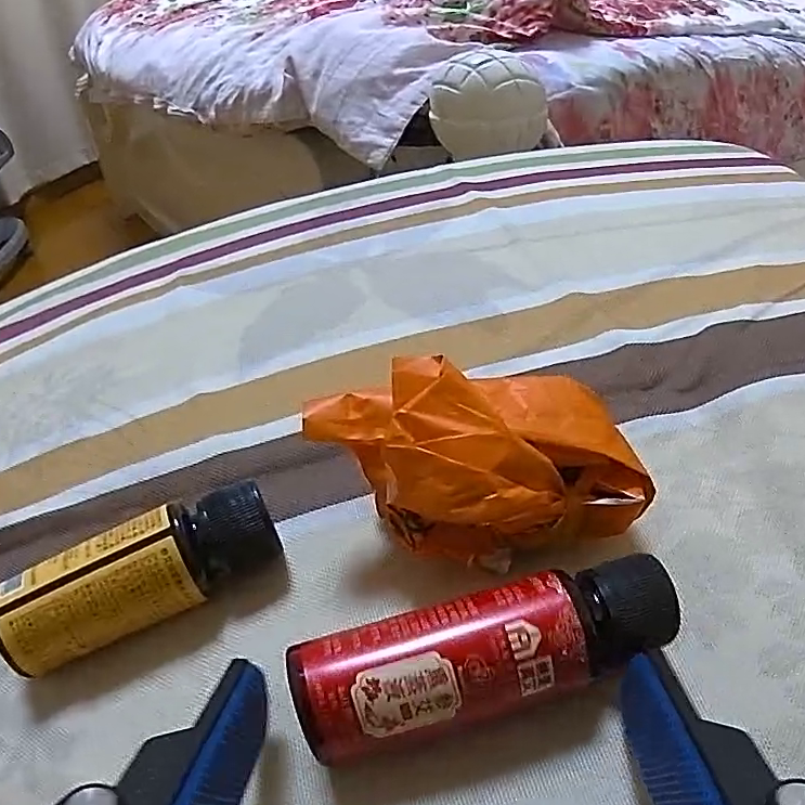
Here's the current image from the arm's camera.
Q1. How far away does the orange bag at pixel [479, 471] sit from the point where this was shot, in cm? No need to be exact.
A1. Depth: 12 cm.

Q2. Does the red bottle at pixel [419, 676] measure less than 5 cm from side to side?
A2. Yes.

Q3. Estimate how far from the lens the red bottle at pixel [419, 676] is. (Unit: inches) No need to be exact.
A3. I'd estimate 4 in.

